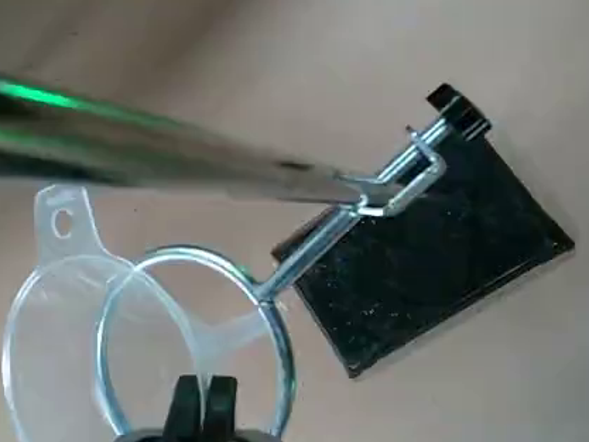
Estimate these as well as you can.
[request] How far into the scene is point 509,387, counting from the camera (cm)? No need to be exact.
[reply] About 45 cm
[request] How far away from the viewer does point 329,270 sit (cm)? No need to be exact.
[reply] About 49 cm
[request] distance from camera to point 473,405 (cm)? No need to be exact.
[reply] About 46 cm
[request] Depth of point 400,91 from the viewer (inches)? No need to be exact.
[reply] About 19 in
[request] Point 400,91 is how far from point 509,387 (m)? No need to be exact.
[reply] About 0.26 m
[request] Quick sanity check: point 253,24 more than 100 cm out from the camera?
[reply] No
